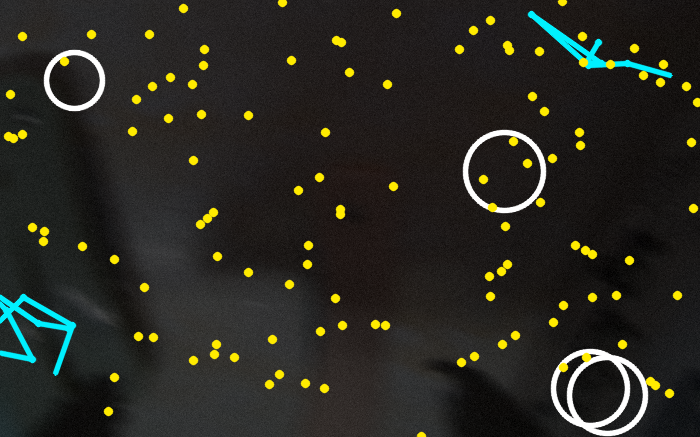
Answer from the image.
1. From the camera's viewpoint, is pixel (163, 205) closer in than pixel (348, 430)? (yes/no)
Yes.
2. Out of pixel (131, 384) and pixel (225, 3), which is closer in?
pixel (225, 3)
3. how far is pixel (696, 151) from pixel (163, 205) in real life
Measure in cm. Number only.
13.1
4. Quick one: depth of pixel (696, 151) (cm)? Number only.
10.2
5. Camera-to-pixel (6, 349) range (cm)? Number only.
11.7
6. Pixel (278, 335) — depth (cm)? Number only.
13.5
